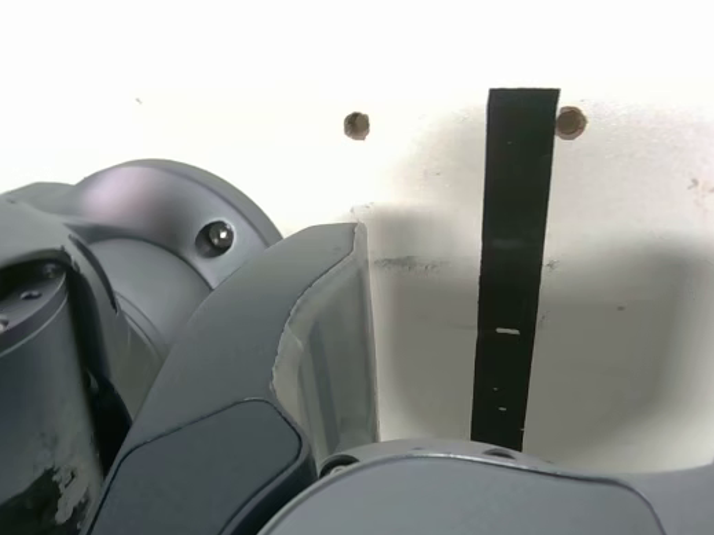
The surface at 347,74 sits 16.5 cm from the camera.
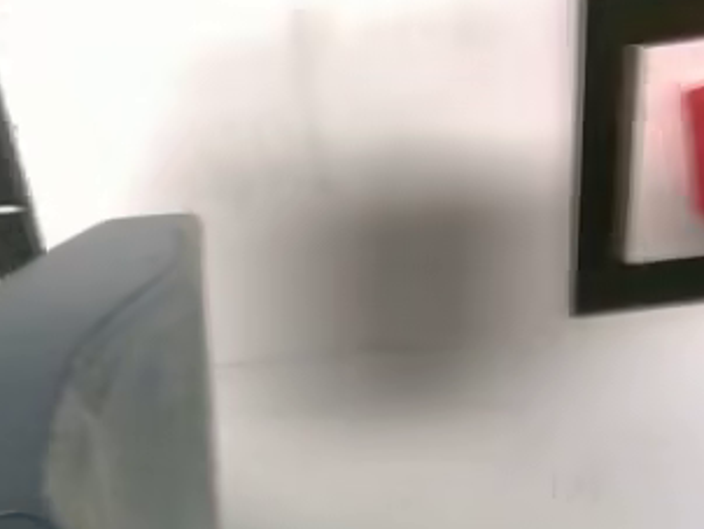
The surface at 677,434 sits 34.8 cm from the camera.
